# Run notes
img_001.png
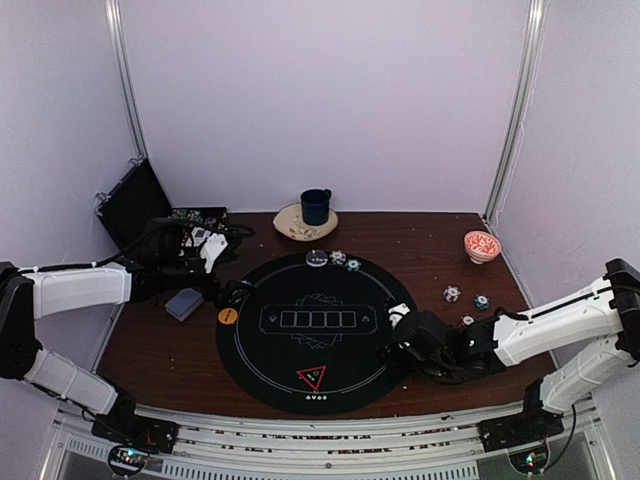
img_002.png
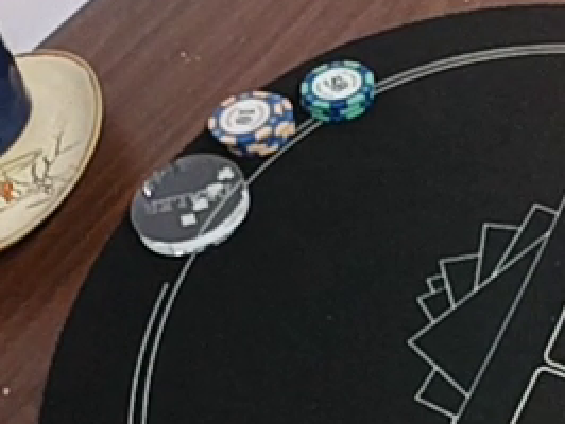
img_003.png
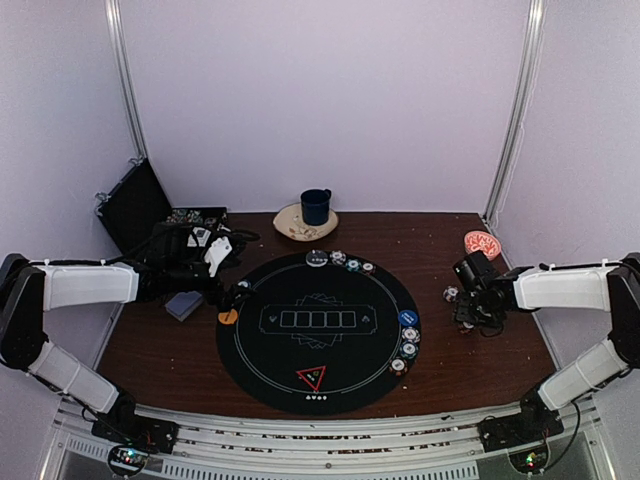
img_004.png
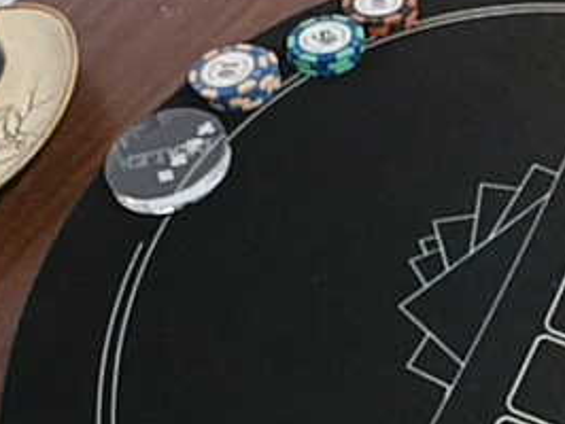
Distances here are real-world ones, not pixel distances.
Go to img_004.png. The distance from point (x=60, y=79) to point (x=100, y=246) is 117 millimeters.
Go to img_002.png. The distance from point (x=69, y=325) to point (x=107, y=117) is 156 millimeters.
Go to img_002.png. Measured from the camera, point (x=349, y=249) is 320 millimeters away.
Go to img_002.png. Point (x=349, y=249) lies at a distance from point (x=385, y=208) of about 28 millimeters.
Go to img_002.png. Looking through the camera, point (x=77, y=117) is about 414 millimeters away.
